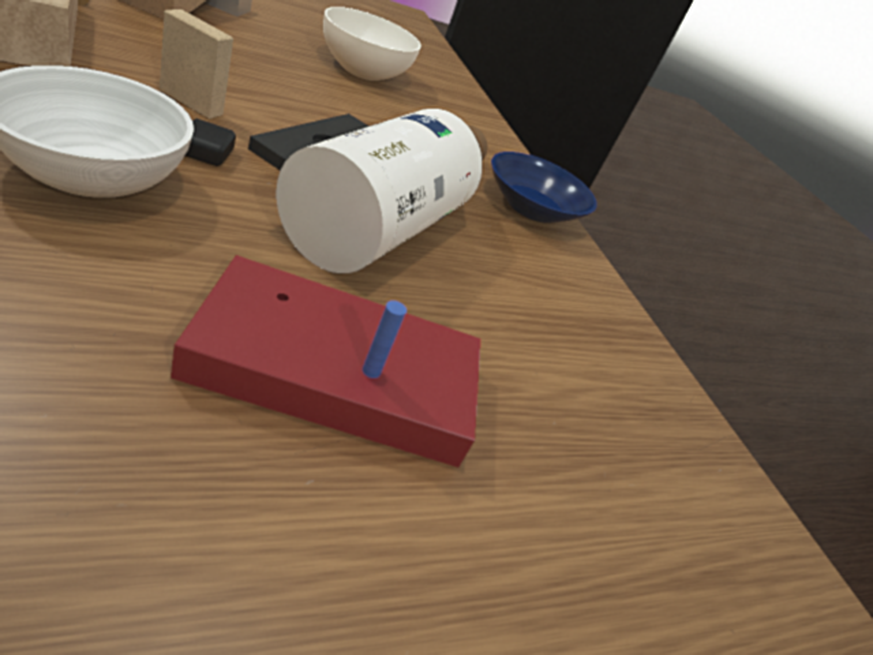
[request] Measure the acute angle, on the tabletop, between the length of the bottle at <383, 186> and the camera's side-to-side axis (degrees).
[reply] Around 61°.
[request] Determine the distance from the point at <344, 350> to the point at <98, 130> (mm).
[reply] Around 213mm.
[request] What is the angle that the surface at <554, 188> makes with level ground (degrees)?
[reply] Around 42°.
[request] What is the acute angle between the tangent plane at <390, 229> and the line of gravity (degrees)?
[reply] Around 10°.
